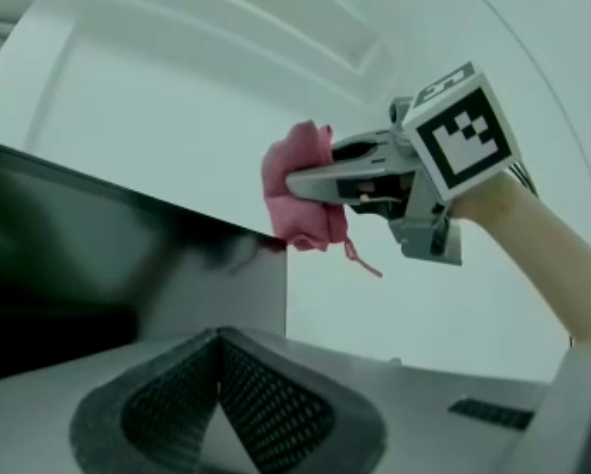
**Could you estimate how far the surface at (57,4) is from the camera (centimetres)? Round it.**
20

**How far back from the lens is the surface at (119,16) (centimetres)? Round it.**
30

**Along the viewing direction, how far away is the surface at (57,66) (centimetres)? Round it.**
21

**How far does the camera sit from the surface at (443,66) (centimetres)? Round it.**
72

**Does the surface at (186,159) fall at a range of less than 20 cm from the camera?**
no

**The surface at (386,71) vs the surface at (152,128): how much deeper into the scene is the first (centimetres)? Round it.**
49

